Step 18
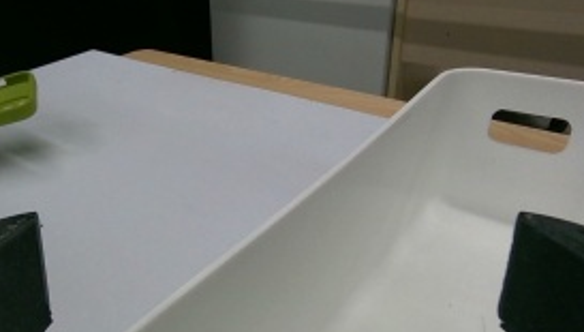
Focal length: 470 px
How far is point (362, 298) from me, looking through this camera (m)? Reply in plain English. About 0.253 m from the camera.
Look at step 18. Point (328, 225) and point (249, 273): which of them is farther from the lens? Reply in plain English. Point (328, 225) lies farther out.
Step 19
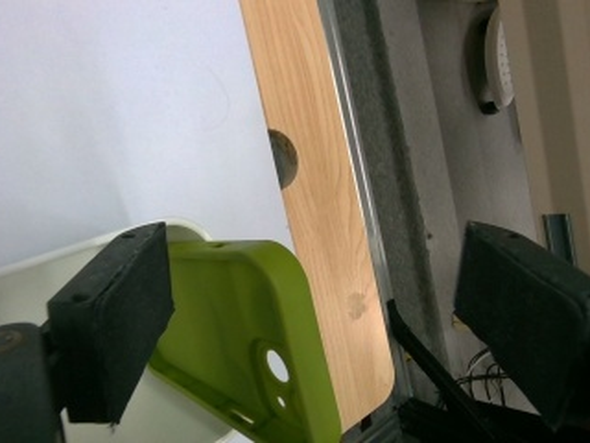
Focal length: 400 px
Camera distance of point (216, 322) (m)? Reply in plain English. About 0.160 m.
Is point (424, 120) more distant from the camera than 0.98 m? yes
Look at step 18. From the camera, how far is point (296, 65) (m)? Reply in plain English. Close to 1.770 m.
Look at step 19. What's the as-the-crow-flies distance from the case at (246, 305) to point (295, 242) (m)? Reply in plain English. The distance is about 0.196 m.
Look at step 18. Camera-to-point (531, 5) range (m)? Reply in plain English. 1.335 m, roughly.
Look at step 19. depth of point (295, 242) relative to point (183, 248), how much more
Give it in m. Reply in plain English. That's about 0.176 m.
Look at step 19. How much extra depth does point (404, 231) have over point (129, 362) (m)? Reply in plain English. Around 1.313 m deeper.
